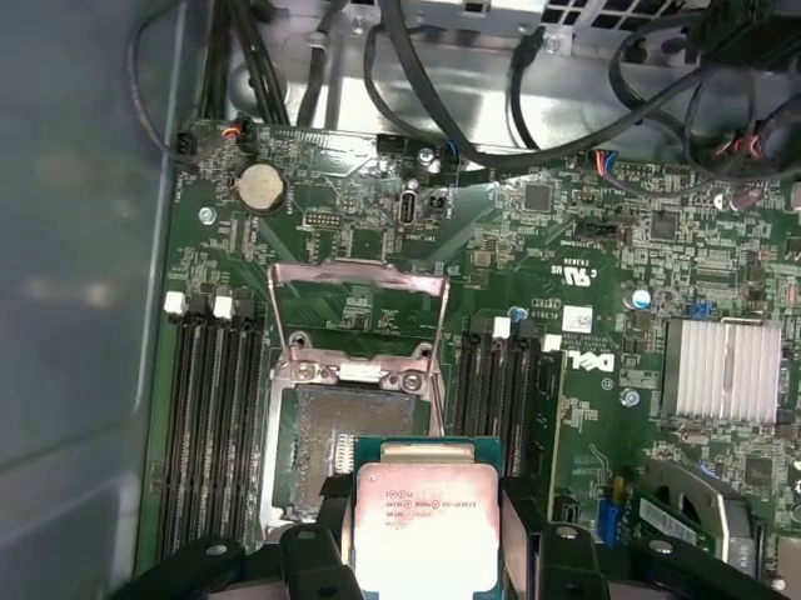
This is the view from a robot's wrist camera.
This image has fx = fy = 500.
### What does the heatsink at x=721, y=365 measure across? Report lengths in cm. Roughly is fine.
That'd be about 5 cm.

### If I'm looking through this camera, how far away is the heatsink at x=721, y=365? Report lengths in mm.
Close to 213 mm.

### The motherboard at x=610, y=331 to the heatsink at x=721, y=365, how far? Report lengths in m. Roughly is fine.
0.05 m

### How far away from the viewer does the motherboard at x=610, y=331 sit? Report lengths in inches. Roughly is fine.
It's 9 in away.

